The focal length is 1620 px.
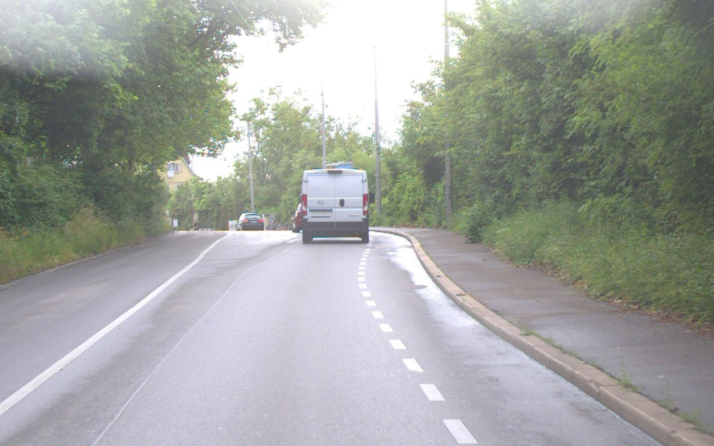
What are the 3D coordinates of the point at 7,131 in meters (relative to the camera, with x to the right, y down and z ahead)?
(-7.47, -1.94, 34.36)

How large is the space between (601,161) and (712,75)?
10.9 metres

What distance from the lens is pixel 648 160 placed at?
77.4ft

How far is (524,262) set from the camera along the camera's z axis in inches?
1188

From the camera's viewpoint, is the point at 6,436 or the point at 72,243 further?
the point at 72,243

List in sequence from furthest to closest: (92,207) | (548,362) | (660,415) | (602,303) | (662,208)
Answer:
1. (92,207)
2. (662,208)
3. (602,303)
4. (548,362)
5. (660,415)

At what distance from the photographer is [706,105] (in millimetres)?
17966

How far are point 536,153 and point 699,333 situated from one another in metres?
19.6

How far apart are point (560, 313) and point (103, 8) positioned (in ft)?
86.3

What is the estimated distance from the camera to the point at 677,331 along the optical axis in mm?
15890

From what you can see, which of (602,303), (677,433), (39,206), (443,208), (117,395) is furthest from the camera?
(443,208)

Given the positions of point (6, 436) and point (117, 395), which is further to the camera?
point (117, 395)

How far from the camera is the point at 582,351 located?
14251 millimetres

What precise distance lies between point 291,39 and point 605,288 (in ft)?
164

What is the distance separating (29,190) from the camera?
125 ft

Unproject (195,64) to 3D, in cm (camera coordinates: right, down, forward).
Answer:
(-553, -538, 5520)

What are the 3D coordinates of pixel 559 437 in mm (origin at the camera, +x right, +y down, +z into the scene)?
(1296, 1369, 10427)

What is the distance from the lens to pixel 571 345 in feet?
48.1

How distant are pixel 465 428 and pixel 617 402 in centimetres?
151

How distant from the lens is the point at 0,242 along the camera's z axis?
3199 centimetres

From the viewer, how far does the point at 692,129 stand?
1933 cm

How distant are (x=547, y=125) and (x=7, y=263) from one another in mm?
10915
